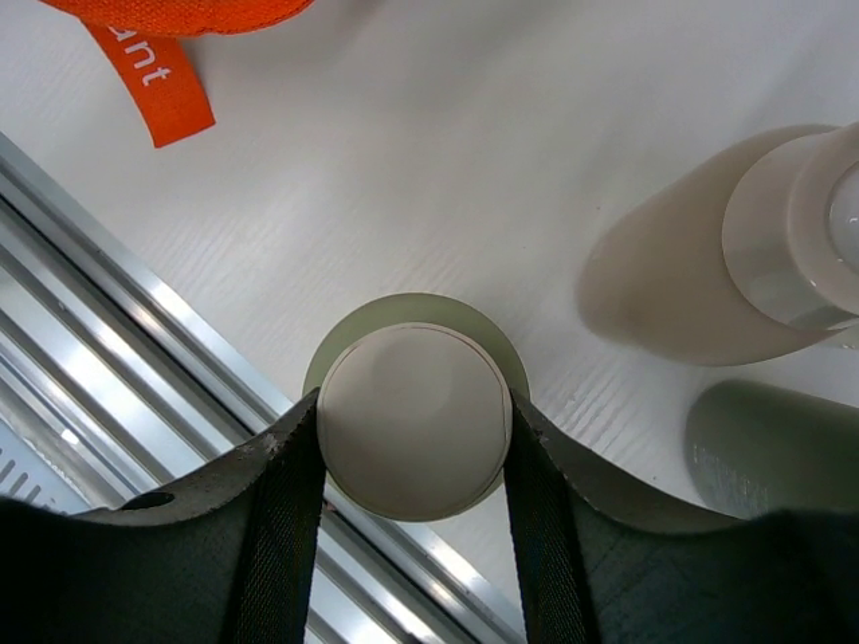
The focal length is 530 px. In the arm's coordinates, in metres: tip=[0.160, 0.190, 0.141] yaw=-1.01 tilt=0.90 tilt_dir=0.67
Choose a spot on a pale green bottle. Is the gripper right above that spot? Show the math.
Pale green bottle: at (412, 420)
Going straight down, the gripper lands at: (416, 397)
Gap right in the picture: about 0.002 m
Gap up in the picture: about -0.002 m
Picture right, in the arm's axes = (cos(yaw), sin(yaw)) = (cos(-1.01), sin(-1.01)) = (0.532, -0.847)
Picture up, in the arm's axes = (-sin(yaw), cos(yaw)) = (0.847, 0.532)
Move = gap right * picture right + gap up * picture up = 0.002 * (0.532, -0.847) + (-0.002) * (0.847, 0.532) = (-0.001, -0.003) m
Target = tip + move = (0.160, 0.190) + (-0.001, -0.003) = (0.159, 0.187) m
Length of the move = sqrt((-0.001)^2 + (-0.003)^2) = 0.003 m
Lined up (within 0.02 m)? 0.003 < 0.02, so yes
